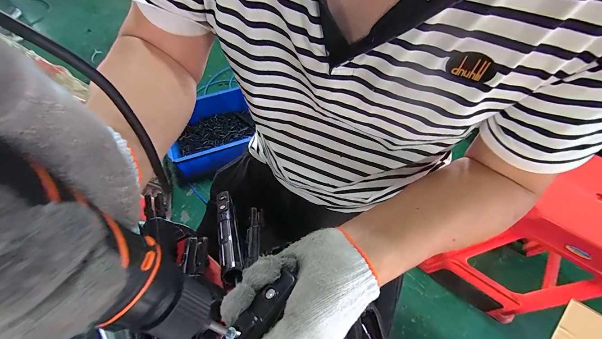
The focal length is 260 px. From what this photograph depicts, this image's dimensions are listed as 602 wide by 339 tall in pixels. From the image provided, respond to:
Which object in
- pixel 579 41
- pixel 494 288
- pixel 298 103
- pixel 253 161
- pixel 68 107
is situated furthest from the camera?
pixel 494 288

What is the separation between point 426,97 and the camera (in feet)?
0.758

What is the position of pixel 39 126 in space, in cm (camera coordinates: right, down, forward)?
(-10.0, -1.6, 9.8)

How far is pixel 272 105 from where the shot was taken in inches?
12.53

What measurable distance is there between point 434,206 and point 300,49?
0.674 ft

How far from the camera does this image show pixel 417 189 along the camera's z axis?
295 millimetres

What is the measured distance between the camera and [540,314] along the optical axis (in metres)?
0.956

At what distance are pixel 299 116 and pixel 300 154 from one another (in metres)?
0.060

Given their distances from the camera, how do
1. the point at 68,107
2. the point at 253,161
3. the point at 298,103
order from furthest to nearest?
1. the point at 253,161
2. the point at 298,103
3. the point at 68,107

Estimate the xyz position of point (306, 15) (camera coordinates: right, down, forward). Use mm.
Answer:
(5, -132, 220)

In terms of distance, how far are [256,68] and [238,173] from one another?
26.1 cm

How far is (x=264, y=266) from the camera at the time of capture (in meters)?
0.211

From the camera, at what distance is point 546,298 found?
790 millimetres

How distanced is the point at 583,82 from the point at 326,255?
228mm

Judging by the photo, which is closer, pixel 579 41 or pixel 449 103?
pixel 579 41

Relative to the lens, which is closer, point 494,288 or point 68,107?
point 68,107

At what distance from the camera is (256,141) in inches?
19.14

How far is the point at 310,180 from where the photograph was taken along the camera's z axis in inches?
14.09

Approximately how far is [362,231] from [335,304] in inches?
2.99

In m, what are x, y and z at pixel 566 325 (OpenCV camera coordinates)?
(0.462, 0.271, 0.447)

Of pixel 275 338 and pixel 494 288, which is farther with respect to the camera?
pixel 494 288

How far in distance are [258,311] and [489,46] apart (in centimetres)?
26.0

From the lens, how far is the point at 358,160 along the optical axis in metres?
0.332
